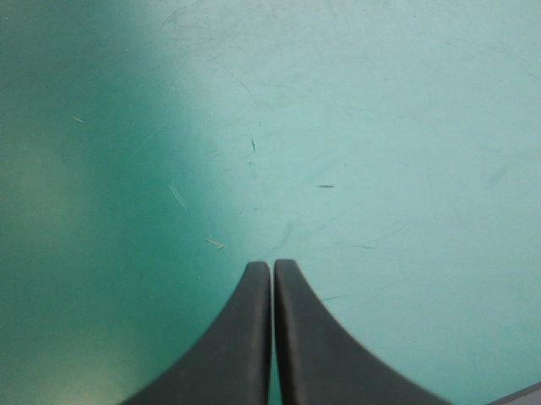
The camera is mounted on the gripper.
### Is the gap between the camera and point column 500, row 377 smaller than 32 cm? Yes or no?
yes

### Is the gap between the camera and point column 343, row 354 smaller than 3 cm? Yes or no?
no

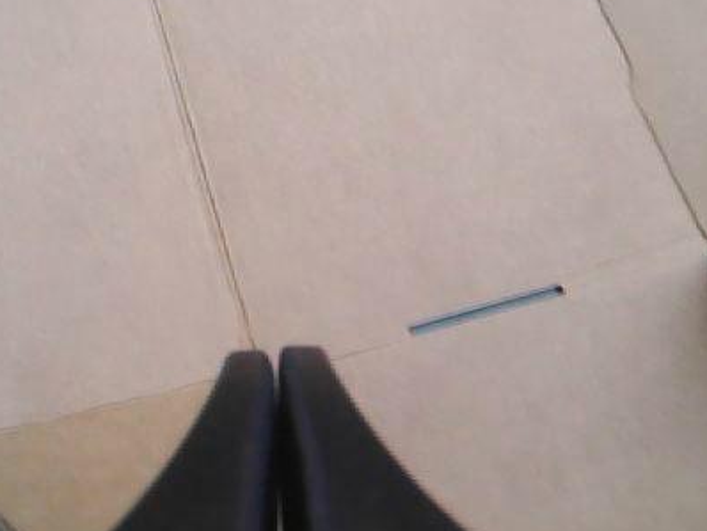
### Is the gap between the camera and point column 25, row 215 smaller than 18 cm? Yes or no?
no

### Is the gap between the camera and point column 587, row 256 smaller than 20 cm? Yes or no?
no

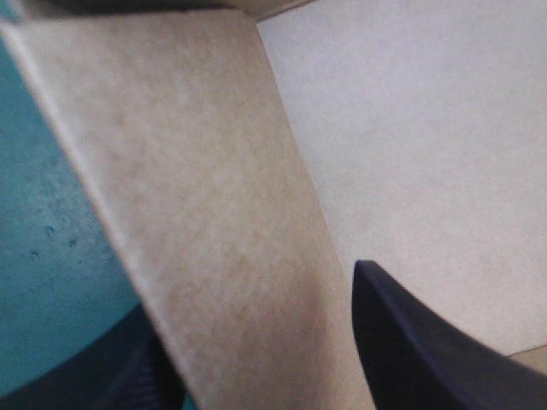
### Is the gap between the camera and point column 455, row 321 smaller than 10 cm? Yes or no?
no

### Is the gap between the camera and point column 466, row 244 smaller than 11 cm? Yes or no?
no

